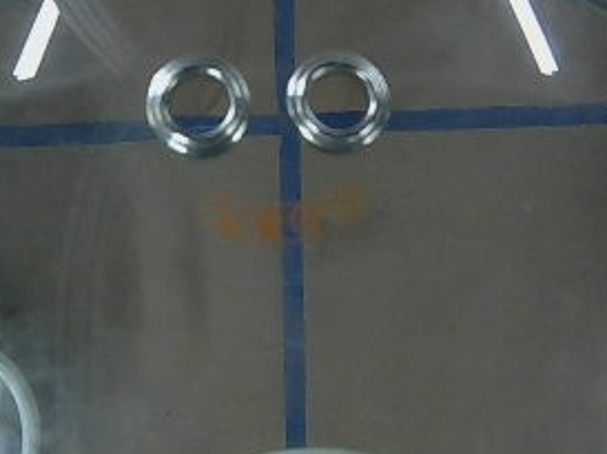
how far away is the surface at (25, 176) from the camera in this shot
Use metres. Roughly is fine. Looks like 0.45 metres.
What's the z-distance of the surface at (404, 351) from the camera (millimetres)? It's 489 millimetres away.
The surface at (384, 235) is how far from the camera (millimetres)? Estimated at 483 millimetres.
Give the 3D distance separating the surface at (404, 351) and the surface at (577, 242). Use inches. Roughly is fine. Somewhere around 4 inches.
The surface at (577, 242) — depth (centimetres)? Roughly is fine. 49 centimetres or so.
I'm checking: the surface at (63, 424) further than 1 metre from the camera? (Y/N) N
